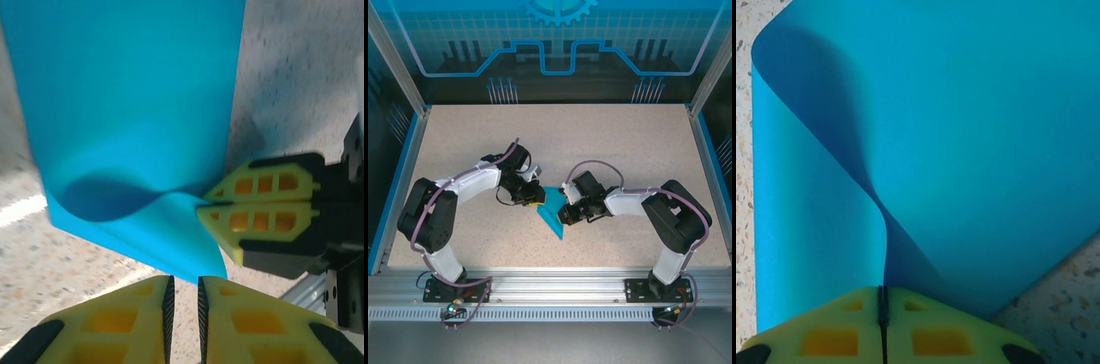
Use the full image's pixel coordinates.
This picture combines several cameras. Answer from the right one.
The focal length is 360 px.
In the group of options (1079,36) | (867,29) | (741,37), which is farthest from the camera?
(741,37)

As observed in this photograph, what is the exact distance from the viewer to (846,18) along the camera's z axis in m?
0.10

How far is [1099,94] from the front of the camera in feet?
0.24

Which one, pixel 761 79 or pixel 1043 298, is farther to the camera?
pixel 761 79

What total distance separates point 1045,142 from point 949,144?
2.1cm

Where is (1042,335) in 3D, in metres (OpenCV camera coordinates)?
(0.026, 0.033, 0.080)

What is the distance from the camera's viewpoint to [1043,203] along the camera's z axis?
78mm

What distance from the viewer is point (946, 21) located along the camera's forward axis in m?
0.09

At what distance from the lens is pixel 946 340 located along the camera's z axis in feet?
0.24

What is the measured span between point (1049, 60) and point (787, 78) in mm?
75

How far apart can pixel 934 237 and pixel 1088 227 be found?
1.32 inches

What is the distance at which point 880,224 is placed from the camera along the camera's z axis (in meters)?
0.10

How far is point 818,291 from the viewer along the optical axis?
103mm

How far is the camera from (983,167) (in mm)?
84

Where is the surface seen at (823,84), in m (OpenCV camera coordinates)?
(-0.028, -0.029, 0.103)

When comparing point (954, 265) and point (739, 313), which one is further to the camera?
point (739, 313)

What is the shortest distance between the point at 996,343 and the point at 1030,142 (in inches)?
1.60
